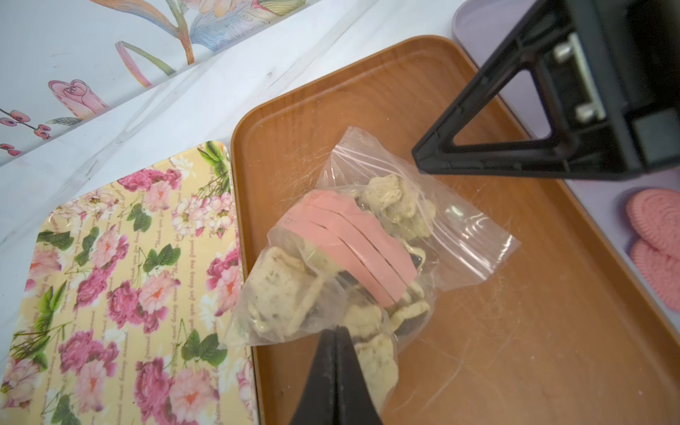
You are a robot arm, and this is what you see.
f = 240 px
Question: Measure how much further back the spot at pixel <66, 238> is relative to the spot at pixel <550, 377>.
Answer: approx. 11.5 cm

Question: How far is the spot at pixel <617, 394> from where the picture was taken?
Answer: approx. 12.1 cm

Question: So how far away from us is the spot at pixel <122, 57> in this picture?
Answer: approx. 30.8 cm

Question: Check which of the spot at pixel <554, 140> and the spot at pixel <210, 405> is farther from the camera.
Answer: the spot at pixel <210, 405>

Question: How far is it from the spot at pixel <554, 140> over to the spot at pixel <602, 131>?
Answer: approx. 1.3 cm

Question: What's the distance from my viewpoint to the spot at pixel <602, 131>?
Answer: approx. 7.9 cm

